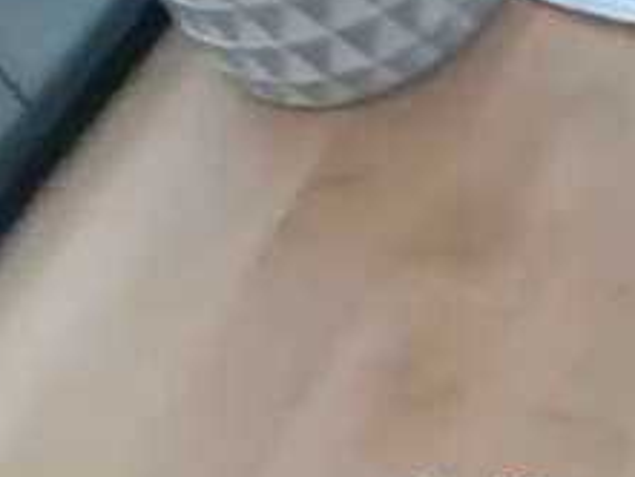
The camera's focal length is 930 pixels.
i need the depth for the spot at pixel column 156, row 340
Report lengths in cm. 31.3
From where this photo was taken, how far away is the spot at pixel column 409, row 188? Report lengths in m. 0.310
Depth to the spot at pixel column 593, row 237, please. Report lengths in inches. 10.6
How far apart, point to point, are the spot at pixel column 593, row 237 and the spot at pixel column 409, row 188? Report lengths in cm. 6.6
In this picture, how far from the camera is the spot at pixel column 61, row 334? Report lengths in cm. 33.4
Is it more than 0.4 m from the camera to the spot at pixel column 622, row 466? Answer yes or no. no
